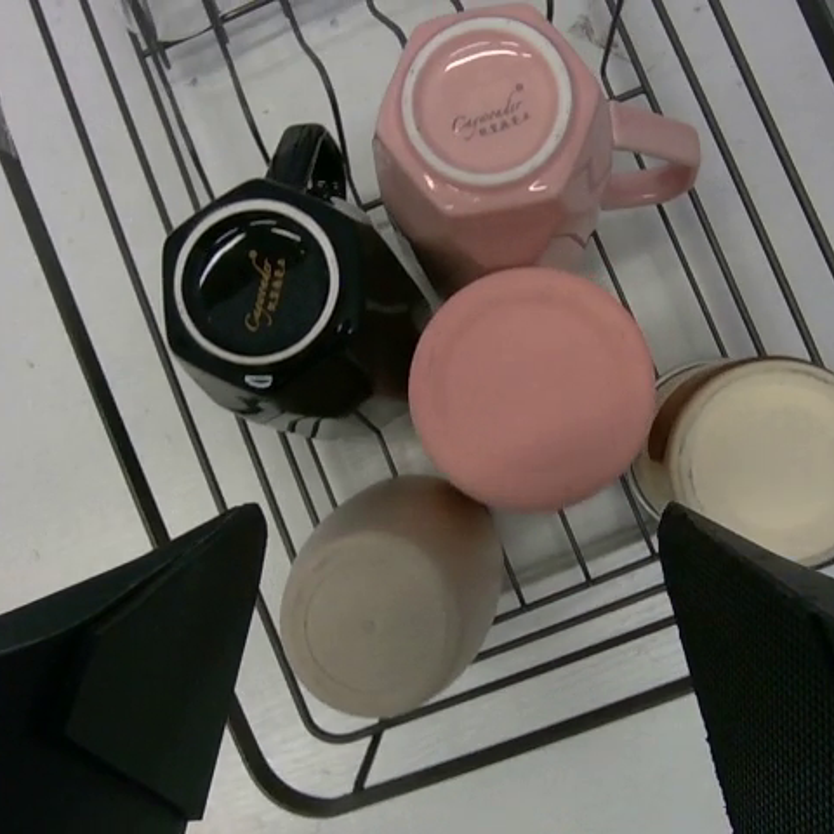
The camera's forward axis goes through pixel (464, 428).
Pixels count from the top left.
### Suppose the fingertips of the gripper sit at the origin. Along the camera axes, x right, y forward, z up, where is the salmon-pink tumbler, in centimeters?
(1.7, 1.1, 2.7)

